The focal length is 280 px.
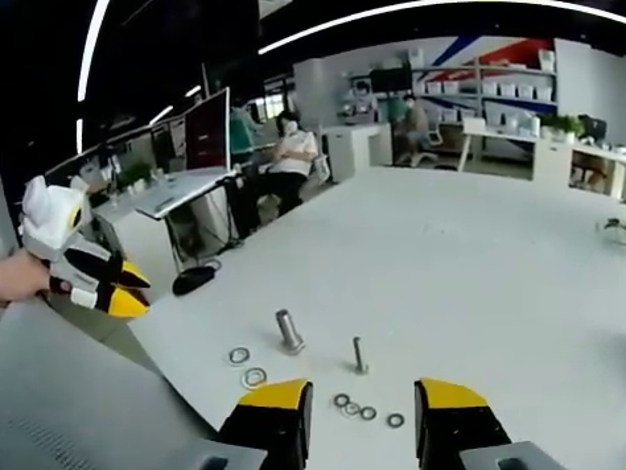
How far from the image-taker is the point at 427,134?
440.7 centimetres

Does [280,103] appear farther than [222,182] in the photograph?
Yes

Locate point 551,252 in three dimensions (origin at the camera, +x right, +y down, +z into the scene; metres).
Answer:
(0.500, 0.026, 0.436)

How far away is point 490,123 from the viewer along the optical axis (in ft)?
13.867

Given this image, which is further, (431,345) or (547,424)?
(431,345)

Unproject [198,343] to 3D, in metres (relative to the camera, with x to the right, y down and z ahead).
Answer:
(-0.196, 0.175, 0.417)

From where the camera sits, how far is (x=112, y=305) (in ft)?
0.804

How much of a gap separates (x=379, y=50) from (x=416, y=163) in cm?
294.9

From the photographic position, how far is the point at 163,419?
283mm

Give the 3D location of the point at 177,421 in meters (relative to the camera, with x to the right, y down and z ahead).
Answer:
(-0.195, 0.242, 0.285)

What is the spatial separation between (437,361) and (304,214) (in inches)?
24.81

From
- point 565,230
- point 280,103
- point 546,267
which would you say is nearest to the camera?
point 546,267

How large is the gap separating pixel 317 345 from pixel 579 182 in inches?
161.86

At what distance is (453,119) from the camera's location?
476.3cm

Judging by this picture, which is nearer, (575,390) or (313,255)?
(575,390)

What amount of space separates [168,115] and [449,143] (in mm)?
5865

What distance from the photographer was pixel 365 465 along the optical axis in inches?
7.93

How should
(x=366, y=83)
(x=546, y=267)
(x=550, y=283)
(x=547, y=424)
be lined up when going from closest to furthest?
(x=547, y=424) < (x=550, y=283) < (x=546, y=267) < (x=366, y=83)

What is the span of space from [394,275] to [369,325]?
0.440 ft

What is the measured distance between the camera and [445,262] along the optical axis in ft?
1.610

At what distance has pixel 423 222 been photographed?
2.199ft

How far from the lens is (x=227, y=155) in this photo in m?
0.741

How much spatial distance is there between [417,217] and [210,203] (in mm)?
2174
